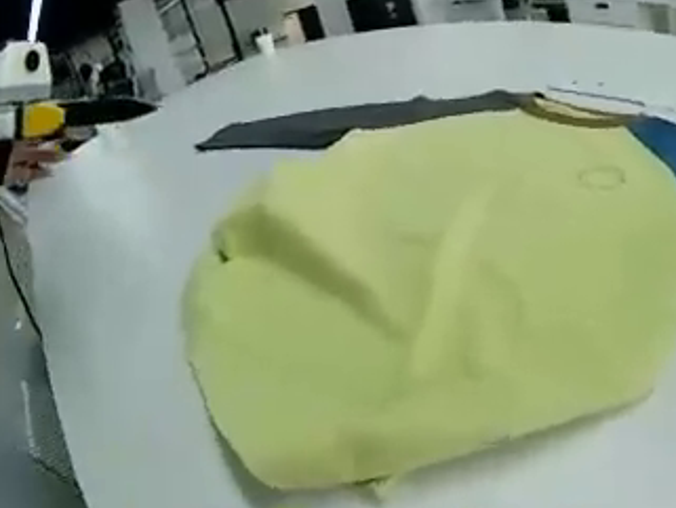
[INFO] farthest of the point at (41, 262) and the point at (129, 53): The point at (129, 53)
[INFO] nearest to cam (the point at (249, 378)|the point at (380, 466)): The point at (380, 466)
[INFO] lens-to-shirt hem at (361, 469) distance: 148 mm
[INFO] camera-to-point at (529, 494) distance: 125 mm
[INFO] distance between the point at (129, 53) and the shirt hem at (361, 469): 6090 mm
[INFO] the point at (567, 469) depth value: 127 mm
[INFO] 3D dist the point at (249, 378) to the point at (41, 262): 458 mm
[INFO] distance from the point at (567, 469) to the point at (380, 466): 69 mm
